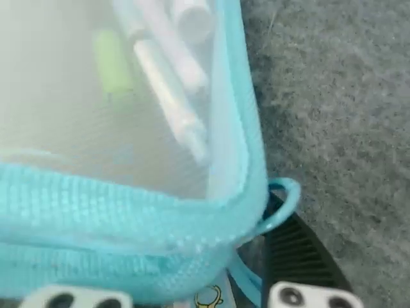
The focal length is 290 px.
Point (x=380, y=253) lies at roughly 5.7 inches from the camera.
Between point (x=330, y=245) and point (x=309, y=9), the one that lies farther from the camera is point (x=309, y=9).
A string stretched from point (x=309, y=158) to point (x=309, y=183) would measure 0.6 inches.
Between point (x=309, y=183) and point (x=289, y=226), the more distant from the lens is point (x=309, y=183).
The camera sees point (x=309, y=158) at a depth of 6.3 inches.
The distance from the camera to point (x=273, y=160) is 6.3 inches.
